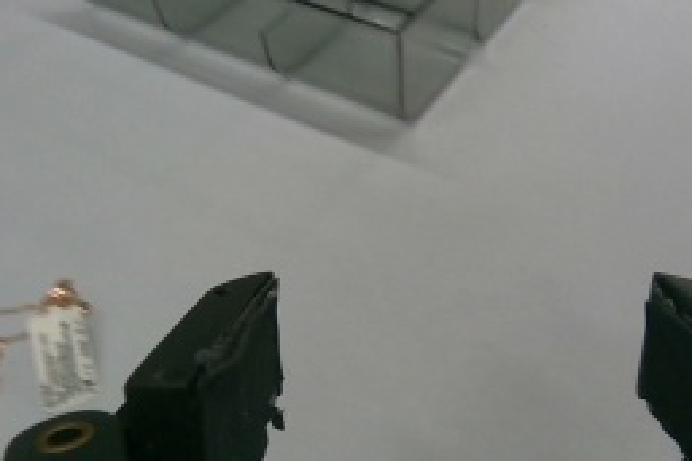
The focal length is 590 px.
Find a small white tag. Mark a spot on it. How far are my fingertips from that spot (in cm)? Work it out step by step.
Where the fingertips would meet: at (457, 314), depth ≈ 11.2 cm
Small white tag: at (57, 327), depth ≈ 17.7 cm
Forward = object depth − fingertip depth = 17.7 − 11.2 = 6.5 cm
Right of the fingertips ≈ -11.6 cm
Down from the fingertips ≈ 0.8 cm
Total distance = √(forward² + right² + down²) = √(6.5² + (-11.6)² + 0.8²) = 13.3 cm
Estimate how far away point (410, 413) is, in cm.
16.3
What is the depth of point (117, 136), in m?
0.23
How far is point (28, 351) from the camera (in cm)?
17.7
